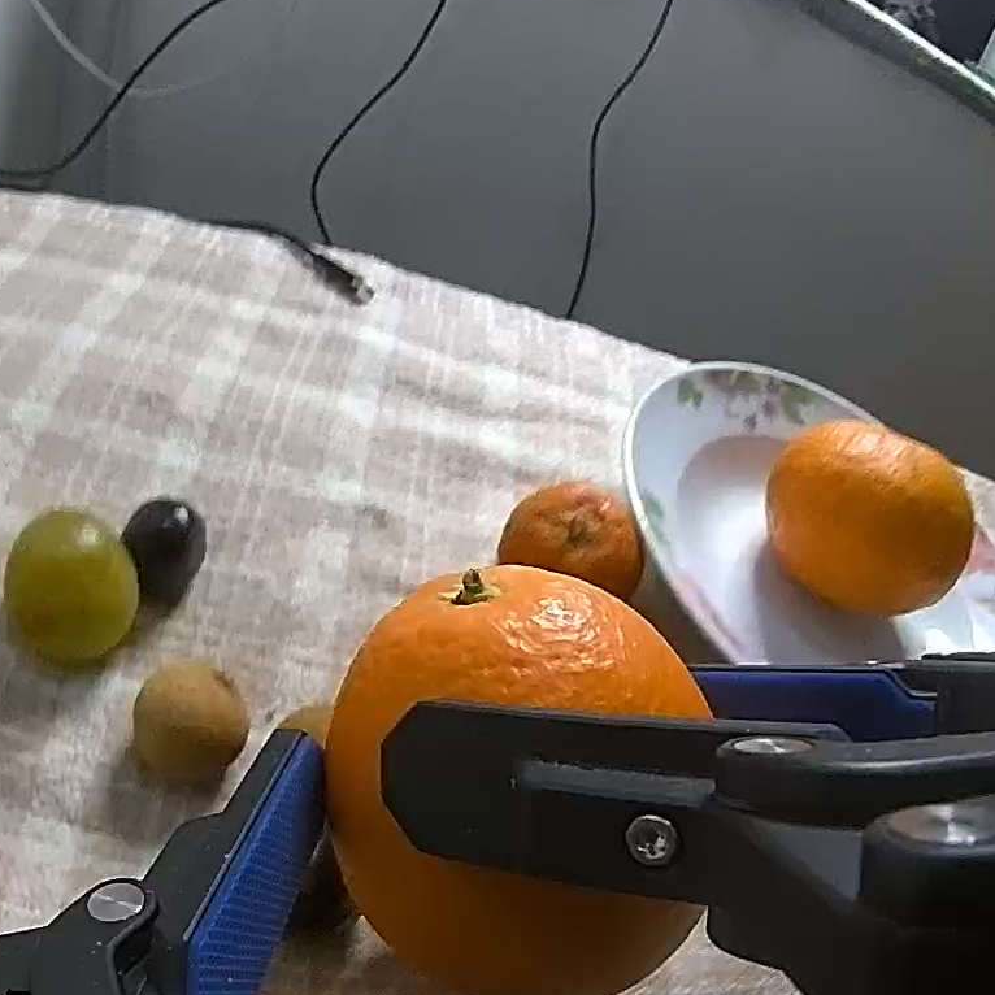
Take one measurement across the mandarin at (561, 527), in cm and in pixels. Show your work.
Actual size ≈ 3.7 cm
Opposite edges: (511, 513), (644, 552)
Size in pixels = sqrt((644 - 511)^2 + (552 - 513)^2) = 139 px
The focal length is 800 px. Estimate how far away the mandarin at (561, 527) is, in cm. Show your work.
Distance from the camera = focal length * actual size / size in pixels = 800 * 3.7 / 139 = 21.3 cm
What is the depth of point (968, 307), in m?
0.649
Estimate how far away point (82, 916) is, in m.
0.069
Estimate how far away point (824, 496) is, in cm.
23.4
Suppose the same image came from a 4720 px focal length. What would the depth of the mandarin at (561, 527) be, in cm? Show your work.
Distance from the camera = focal length * actual size / size in pixels = 4720 * 3.7 / 139 = 125.6 cm
